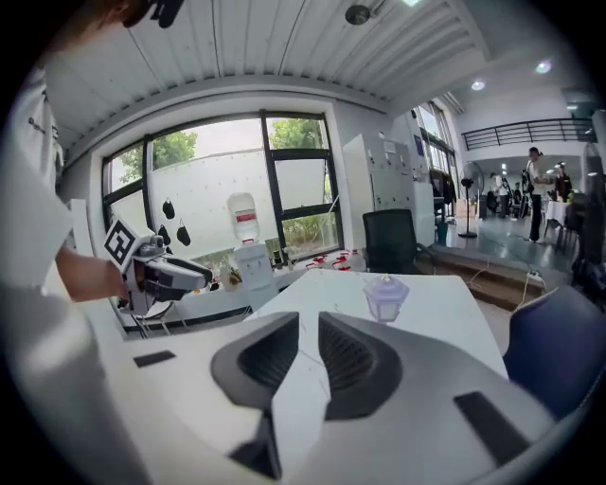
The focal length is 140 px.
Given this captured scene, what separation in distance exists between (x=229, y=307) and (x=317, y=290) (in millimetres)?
1497

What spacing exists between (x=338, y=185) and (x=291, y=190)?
705 millimetres

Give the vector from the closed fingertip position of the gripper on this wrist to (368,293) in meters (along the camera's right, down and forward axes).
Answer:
(0.115, 0.041, 0.130)

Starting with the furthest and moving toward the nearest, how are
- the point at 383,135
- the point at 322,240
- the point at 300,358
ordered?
1. the point at 322,240
2. the point at 383,135
3. the point at 300,358

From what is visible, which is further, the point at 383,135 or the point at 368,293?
the point at 383,135

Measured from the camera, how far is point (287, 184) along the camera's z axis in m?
1.897

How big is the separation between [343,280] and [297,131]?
2187 mm

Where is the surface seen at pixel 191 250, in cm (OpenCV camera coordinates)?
(-155.0, 13.1, 157.3)

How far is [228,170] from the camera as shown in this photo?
160.6 cm

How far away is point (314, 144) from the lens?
1.927 metres

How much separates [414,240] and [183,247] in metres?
2.685

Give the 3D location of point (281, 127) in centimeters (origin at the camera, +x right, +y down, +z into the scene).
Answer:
(-39.0, -163.3, 171.6)

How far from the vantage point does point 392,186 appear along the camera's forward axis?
1.547 m

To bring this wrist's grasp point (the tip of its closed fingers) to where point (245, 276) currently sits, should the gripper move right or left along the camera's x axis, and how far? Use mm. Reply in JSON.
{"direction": "left", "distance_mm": 596}

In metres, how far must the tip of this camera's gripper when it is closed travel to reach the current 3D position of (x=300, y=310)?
0.394

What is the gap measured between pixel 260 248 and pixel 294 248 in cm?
57.7

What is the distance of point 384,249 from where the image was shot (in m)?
1.250

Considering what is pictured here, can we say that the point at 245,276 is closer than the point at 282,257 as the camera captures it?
Yes

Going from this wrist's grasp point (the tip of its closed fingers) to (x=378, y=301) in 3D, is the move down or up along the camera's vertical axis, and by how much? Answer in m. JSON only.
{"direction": "down", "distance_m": 0.048}

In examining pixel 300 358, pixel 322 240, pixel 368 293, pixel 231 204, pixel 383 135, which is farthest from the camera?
pixel 322 240

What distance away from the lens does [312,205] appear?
207.3 cm

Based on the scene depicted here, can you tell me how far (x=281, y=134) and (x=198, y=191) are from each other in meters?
1.385

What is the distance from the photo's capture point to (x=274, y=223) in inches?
75.10

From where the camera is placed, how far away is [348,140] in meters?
1.733

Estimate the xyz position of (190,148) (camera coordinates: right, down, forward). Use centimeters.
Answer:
(-155.9, -122.3, 136.0)

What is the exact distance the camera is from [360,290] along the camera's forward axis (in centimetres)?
51.1

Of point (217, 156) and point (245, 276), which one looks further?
point (217, 156)
